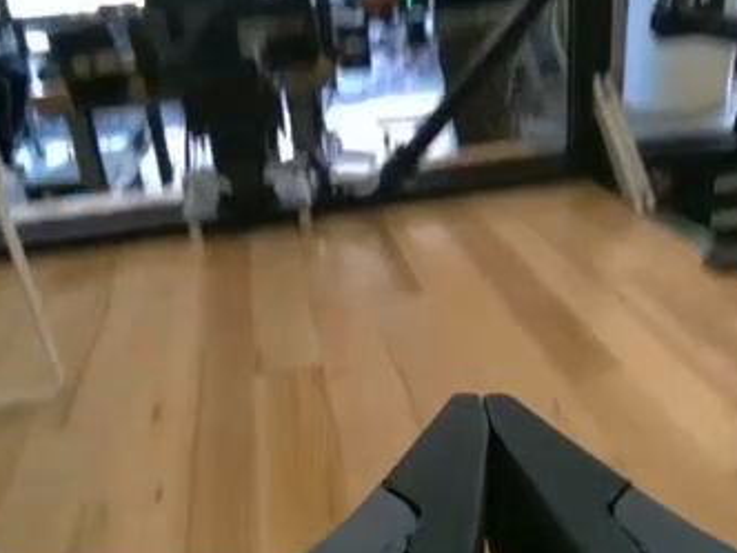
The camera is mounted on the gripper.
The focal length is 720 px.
What's the camera's distance to the spot at pixel (505, 283) in cm? No need to be exact. Don't use digits.
Fifty-seven centimetres.

Estimate the camera's range to the spot at pixel (127, 245). Report lengths in cm. No need to be exact. Don't use digits.
Seventy-four centimetres.

Who's farther from the camera here, the spot at pixel (296, 551) or the spot at pixel (678, 152)?
The spot at pixel (678, 152).

What depth would a depth sensor at the camera report for the spot at pixel (453, 445) in cm? No need to be exact. Don't use digits.
Eight centimetres.

distance camera the spot at pixel (365, 216)
Report lengths in cm. No need to be exact. Don't use digits.
Seventy-five centimetres.

